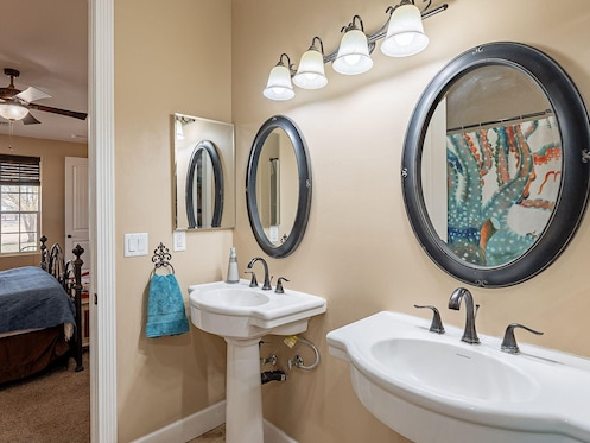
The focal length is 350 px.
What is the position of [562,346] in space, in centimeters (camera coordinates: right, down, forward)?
(75, 35, 108)

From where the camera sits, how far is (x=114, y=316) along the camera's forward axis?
1.71 meters

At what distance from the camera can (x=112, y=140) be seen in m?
1.66

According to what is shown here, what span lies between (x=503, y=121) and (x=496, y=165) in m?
0.14

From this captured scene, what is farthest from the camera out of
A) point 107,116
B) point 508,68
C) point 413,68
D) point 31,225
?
point 31,225

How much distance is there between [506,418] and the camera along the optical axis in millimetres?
785

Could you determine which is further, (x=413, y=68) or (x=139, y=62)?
(x=139, y=62)

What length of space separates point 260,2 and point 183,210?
128 cm

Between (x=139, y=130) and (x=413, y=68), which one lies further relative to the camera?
(x=139, y=130)

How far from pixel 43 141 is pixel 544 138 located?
6412 millimetres

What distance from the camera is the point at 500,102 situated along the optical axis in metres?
1.18

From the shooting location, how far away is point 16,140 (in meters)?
5.06

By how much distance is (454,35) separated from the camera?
4.11 ft

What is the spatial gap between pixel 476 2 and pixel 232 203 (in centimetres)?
154

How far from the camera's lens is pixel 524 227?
1133mm

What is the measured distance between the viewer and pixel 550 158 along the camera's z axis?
108cm

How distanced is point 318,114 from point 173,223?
3.22 feet

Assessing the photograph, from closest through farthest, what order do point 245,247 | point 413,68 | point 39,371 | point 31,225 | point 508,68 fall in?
point 508,68 → point 413,68 → point 245,247 → point 39,371 → point 31,225

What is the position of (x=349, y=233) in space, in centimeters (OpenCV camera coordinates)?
(23, 5, 159)

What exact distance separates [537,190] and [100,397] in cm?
198

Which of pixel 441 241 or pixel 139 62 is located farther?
pixel 139 62

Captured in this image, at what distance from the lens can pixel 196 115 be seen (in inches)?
79.7

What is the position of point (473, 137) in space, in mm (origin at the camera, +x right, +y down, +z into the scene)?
(598, -287, 1247)
